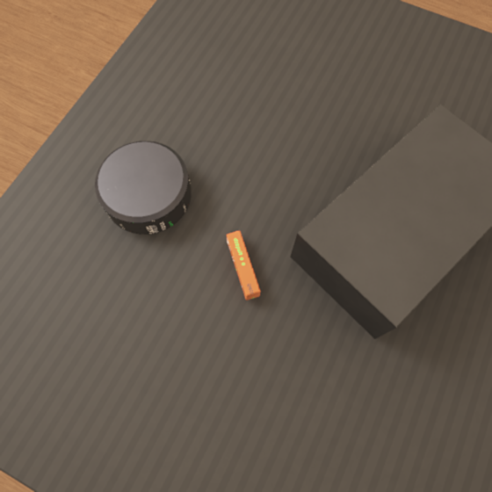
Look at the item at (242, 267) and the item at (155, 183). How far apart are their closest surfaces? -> 49 mm
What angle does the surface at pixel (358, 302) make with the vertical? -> 0 degrees
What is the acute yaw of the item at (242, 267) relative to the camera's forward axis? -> 18 degrees
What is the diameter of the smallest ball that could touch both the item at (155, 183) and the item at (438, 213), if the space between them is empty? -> 108 mm
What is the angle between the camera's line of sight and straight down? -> 21 degrees
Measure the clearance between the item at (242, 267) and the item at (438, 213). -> 39 mm
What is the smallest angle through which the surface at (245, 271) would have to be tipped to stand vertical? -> 90 degrees
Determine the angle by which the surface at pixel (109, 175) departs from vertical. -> 90 degrees
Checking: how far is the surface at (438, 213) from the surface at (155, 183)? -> 245 mm
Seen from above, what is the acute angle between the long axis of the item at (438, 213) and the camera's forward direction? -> 46 degrees
